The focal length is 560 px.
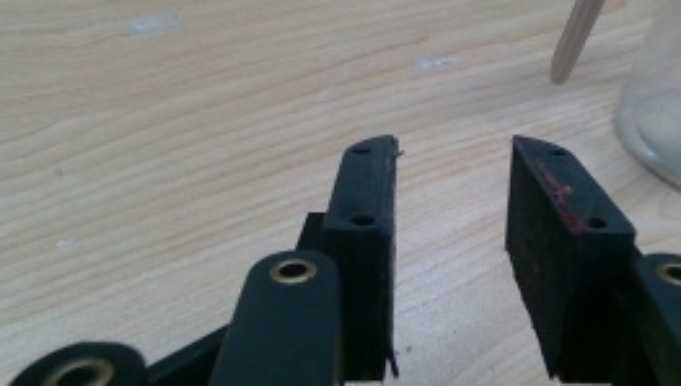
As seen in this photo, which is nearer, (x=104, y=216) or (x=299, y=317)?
(x=299, y=317)

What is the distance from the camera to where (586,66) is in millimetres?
246

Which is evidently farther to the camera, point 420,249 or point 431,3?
point 431,3

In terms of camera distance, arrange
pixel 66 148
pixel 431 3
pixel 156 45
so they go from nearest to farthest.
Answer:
pixel 66 148
pixel 156 45
pixel 431 3

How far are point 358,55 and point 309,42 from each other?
23 mm

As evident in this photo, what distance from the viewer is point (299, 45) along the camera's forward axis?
24.6cm

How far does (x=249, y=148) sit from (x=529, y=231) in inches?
5.04

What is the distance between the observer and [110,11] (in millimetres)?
259

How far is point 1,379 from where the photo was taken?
0.471 feet

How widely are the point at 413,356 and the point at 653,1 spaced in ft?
0.864

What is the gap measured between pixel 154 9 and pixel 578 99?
0.195 metres

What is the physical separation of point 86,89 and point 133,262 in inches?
3.43

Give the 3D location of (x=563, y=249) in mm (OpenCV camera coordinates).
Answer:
(31, 8, 75)

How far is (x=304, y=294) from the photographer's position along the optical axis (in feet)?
0.220

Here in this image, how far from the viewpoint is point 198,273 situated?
0.165m

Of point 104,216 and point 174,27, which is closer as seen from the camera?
point 104,216

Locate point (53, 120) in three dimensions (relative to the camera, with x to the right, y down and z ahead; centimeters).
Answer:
(-10.0, -2.6, 20.7)

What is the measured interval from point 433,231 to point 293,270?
110mm

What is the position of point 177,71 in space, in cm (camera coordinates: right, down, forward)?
(-6.5, -4.9, 22.9)

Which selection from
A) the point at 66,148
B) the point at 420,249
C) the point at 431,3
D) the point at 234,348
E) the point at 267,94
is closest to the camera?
the point at 234,348

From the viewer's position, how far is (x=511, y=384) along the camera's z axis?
0.143 meters

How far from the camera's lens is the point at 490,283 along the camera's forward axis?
0.164m

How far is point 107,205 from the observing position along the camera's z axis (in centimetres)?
18.1
